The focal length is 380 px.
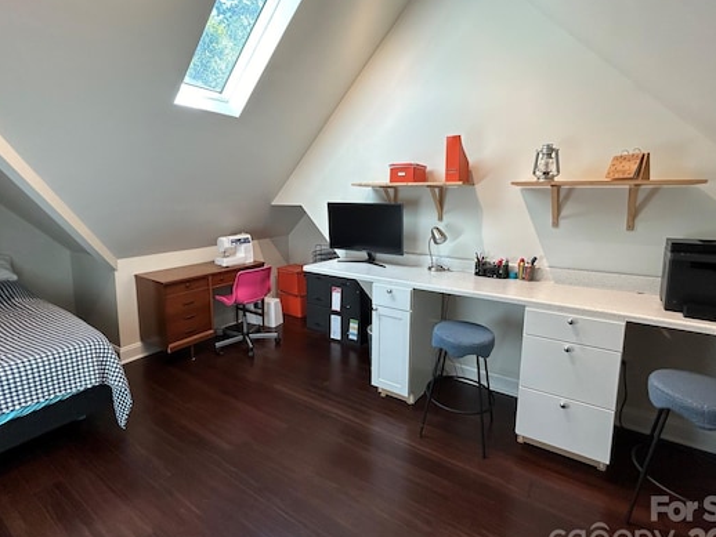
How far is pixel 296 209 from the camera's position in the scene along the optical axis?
4.47m

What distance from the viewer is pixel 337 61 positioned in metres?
2.88

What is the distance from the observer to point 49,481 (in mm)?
1998

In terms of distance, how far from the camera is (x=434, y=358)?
2949 millimetres

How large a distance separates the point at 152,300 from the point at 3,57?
6.75 ft

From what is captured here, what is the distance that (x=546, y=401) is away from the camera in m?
2.18

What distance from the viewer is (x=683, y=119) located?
6.76 ft

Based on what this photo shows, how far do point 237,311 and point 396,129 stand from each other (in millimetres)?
2568

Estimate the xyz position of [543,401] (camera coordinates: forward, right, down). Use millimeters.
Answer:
(2188, 1045, 738)

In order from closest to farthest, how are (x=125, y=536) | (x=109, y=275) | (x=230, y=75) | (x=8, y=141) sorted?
(x=125, y=536)
(x=8, y=141)
(x=230, y=75)
(x=109, y=275)

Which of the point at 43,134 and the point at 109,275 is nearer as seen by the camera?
the point at 43,134

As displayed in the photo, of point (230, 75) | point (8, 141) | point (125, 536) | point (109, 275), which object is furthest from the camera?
point (109, 275)

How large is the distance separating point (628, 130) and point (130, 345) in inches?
162

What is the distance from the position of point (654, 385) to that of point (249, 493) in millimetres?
1982

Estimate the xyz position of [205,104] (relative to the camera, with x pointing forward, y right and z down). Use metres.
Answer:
(2.55, -1.08, -1.16)

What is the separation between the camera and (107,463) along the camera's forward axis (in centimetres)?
213

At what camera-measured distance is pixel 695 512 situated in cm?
188

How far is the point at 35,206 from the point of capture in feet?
8.64

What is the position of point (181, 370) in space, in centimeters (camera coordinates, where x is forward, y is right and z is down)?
(316, -147, 84)

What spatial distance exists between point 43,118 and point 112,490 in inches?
78.8

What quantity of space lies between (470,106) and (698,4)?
163 cm

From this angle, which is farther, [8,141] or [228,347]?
[228,347]

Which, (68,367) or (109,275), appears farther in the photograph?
(109,275)
